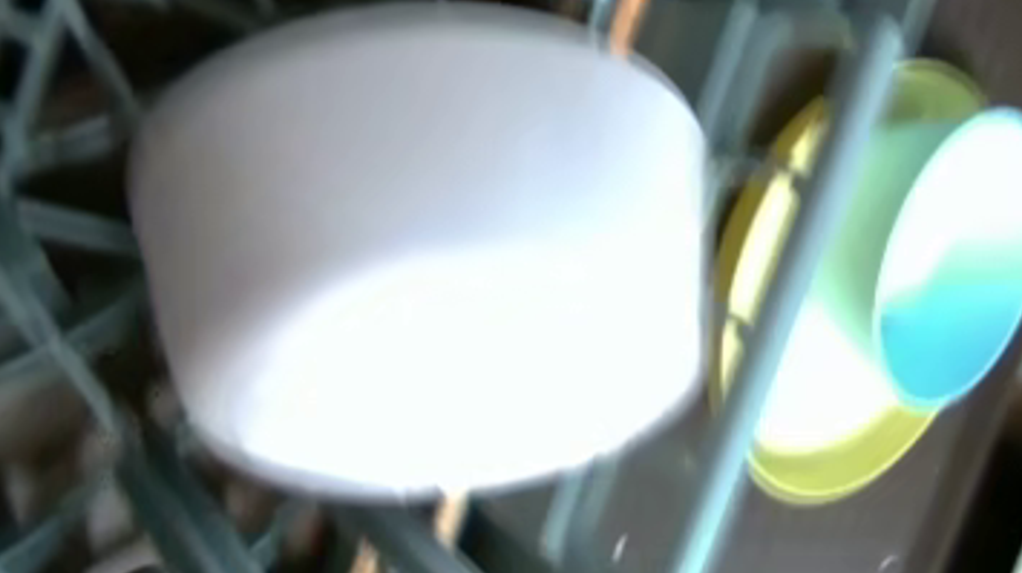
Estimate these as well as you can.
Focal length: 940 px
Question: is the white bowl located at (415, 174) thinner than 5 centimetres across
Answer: No

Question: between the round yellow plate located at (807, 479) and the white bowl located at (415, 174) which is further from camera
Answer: round yellow plate

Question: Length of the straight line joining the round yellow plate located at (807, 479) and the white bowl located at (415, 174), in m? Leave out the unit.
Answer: 0.301

